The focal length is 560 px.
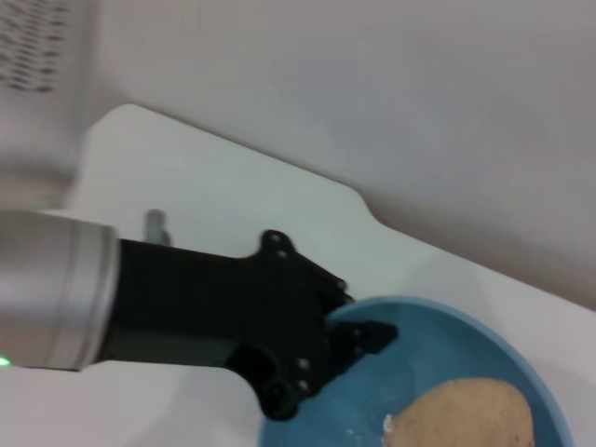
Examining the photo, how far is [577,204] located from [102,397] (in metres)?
0.377

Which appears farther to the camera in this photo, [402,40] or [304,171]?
[304,171]

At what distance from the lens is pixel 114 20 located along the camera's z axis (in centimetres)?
55.0

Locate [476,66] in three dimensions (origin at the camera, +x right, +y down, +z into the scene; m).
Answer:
(0.096, -0.089, 0.318)

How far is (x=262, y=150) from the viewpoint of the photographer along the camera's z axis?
586 mm

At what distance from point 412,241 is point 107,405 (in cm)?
27.6

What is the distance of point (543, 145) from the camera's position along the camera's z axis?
33.3cm

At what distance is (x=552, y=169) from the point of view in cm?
34.3

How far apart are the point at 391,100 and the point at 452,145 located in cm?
5.2

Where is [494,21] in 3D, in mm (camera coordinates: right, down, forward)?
(97, -103, 289)

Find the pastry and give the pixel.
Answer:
(463, 415)

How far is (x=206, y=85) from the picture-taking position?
54.1 cm

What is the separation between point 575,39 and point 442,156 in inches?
5.52

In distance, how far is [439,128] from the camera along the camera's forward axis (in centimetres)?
37.9

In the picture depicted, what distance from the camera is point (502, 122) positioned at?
0.338 meters

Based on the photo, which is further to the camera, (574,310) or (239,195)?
(239,195)

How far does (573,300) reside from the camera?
0.443 m
